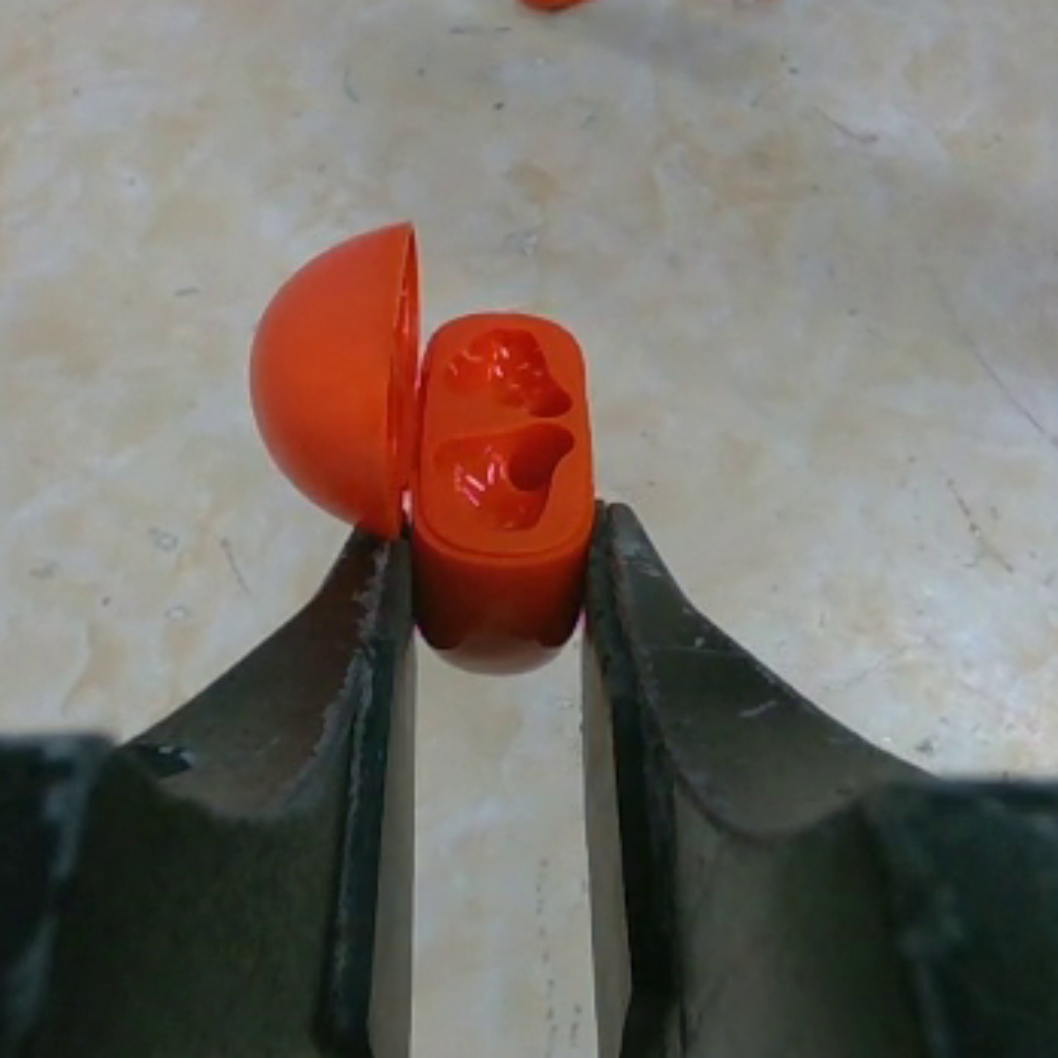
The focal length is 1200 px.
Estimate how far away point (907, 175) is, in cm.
41.2
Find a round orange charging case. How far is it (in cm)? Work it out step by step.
Pixel: (458, 449)
Opposite edges: (309, 266), (581, 583)
Apparent span = √((581 − 309)² + (583 − 266)²) = 418 px
True span ≈ 4.7 cm
Distance from the camera = focal length × true span ÷ apparent span = 1200 × 4.7 ÷ 418 = 13.5 cm
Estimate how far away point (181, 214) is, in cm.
42.8
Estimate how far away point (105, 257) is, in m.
0.423
